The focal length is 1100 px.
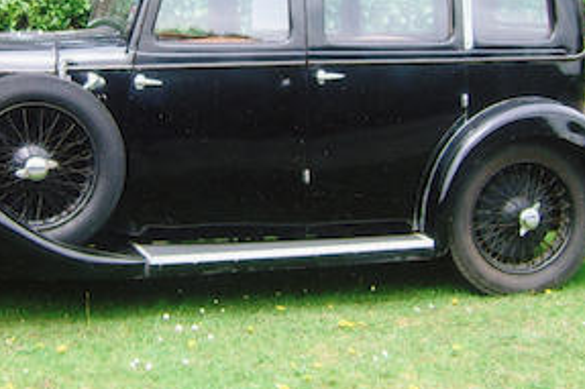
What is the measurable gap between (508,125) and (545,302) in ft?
3.21

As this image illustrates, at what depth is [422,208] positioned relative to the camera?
594 centimetres

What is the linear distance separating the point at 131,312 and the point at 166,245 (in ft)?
1.29

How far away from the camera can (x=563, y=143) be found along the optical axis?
238 inches

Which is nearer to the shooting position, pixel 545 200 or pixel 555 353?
pixel 555 353

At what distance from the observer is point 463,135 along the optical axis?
586 cm

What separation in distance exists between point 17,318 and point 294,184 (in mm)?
1577

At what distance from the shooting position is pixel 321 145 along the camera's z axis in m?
5.77

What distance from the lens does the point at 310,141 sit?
5743 millimetres

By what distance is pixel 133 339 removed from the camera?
16.9ft

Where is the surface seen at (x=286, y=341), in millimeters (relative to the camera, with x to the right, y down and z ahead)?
(-31, 692, 5214)

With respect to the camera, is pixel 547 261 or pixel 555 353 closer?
pixel 555 353

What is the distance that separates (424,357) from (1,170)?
220cm

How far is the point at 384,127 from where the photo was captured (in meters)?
5.85

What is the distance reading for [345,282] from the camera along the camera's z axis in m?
6.46

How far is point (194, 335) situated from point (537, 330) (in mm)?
1678

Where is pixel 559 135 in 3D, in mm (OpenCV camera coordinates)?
(1428, -319, 5942)

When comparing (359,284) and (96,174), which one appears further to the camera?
(359,284)

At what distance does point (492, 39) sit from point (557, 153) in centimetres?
72

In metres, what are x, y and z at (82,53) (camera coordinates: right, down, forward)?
(-1.06, -0.71, 5.46)

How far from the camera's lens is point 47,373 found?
4637mm
